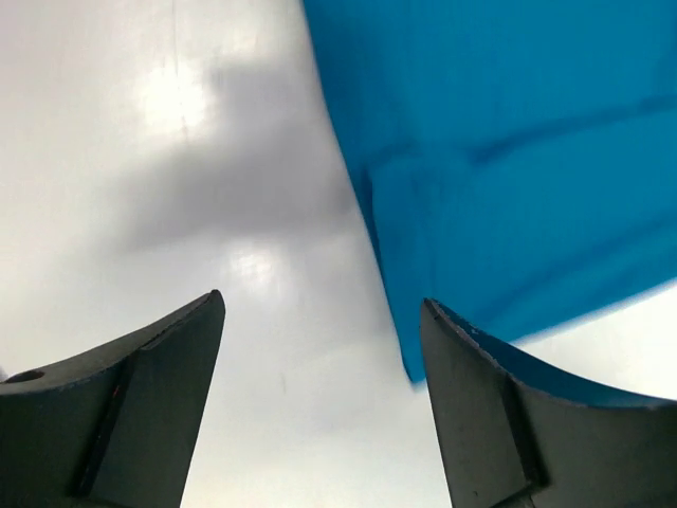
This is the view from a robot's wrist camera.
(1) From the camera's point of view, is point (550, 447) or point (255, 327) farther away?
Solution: point (255, 327)
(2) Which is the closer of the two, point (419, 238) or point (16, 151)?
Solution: point (16, 151)
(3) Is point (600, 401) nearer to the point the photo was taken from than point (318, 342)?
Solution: yep
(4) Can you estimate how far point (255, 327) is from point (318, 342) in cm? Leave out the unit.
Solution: 3.8
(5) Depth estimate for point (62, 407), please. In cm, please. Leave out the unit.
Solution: 6.4
